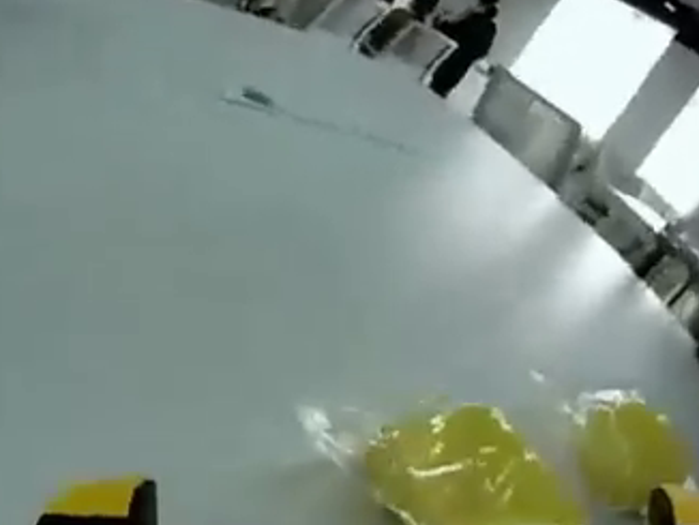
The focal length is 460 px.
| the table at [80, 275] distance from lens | 19.1 centimeters |
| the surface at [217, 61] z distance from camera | 49.4 centimeters |
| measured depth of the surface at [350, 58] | 90.7 centimeters |
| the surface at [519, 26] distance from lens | 472.6 centimeters |
